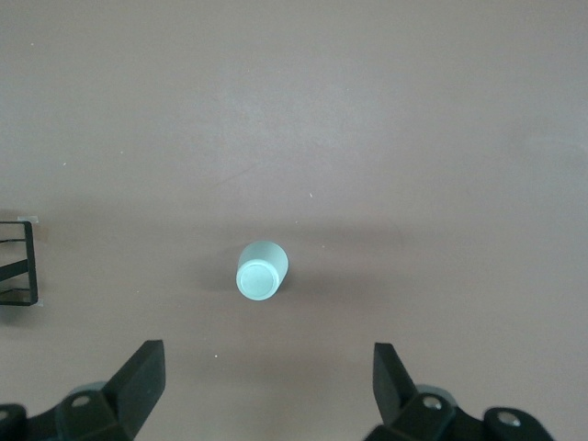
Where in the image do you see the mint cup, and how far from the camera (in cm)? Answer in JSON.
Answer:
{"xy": [261, 272], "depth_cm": 46.4}

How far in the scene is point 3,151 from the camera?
0.52 meters

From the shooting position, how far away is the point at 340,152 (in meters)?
0.52

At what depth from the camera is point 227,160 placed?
1.725 ft

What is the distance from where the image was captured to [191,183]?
0.53 metres

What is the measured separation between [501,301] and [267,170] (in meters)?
0.42

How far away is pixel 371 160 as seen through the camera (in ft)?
1.73

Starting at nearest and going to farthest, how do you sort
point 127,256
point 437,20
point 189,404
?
1. point 437,20
2. point 127,256
3. point 189,404

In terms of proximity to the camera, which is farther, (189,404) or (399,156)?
(189,404)

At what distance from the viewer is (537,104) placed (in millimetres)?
514

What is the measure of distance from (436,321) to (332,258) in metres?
0.20

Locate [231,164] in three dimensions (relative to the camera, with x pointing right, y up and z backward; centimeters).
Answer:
(-9.5, 8.4, -52.7)

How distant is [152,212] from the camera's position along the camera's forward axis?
1.764 feet

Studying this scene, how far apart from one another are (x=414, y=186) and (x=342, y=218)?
11.8 centimetres

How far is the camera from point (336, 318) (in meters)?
0.56

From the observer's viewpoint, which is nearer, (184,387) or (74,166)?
(74,166)

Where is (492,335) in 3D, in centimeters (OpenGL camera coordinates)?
(31.7, -18.3, -56.8)

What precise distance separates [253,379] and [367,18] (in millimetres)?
576
